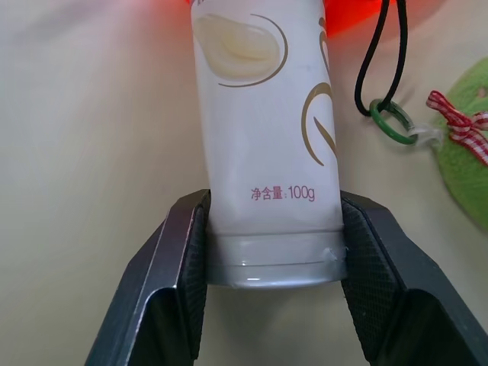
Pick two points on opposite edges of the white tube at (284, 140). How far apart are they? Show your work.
Actual size ≈ 3.8 cm
Opposite edges: (204, 145), (333, 138)
Size in the image = √((333 - 204)² + (145 - 138)²) = 129 px
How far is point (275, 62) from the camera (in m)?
0.088
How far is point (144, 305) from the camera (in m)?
0.056
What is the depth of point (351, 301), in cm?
8.0
